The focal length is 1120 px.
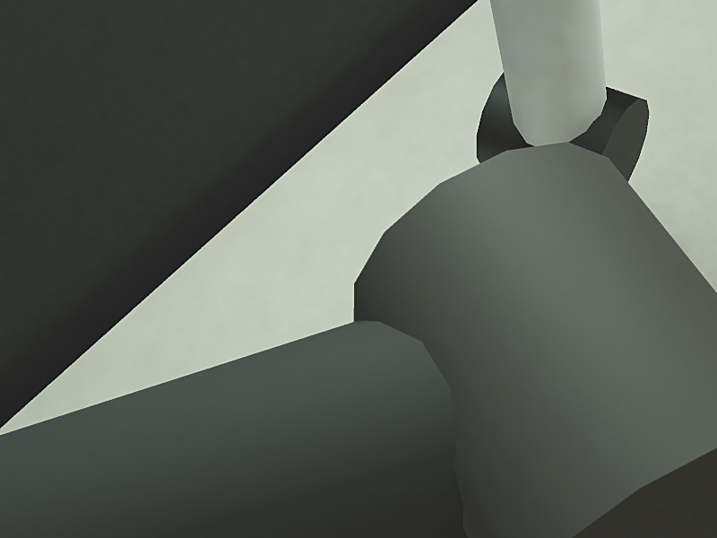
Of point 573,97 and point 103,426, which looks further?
point 573,97

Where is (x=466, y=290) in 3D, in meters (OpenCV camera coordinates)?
(0.027, 0.005, 0.275)

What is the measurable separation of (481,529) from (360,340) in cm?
5.8

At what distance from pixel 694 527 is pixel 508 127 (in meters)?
0.393

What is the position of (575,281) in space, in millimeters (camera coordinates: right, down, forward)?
(52, 3, 266)

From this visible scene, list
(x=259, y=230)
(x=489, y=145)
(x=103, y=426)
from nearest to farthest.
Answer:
1. (x=103, y=426)
2. (x=489, y=145)
3. (x=259, y=230)

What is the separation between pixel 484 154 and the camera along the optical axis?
658 millimetres

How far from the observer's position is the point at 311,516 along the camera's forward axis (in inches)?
11.11

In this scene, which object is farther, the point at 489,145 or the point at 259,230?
the point at 259,230

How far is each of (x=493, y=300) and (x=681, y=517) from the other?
67 millimetres

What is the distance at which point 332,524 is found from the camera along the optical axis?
0.926 ft

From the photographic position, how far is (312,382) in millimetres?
288

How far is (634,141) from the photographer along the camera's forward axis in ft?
2.135

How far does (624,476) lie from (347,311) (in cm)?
54.1

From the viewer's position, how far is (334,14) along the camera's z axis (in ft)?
2.773

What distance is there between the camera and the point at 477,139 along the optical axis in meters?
0.653

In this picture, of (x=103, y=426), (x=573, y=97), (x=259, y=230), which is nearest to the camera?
(x=103, y=426)

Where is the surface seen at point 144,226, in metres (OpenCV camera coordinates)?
(-0.157, -0.031, 0.823)

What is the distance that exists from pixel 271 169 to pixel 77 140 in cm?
19.6

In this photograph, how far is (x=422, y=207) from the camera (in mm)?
291

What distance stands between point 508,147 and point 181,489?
0.398 m

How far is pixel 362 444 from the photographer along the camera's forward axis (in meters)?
0.278

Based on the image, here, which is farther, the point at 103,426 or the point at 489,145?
the point at 489,145
